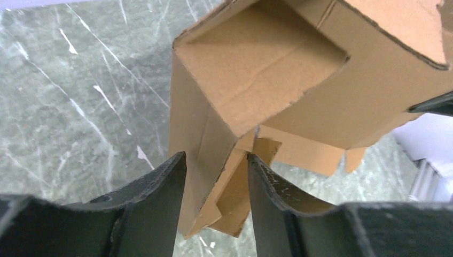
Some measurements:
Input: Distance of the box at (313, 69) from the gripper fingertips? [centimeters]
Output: Around 8.0 cm to the box at (313, 69).
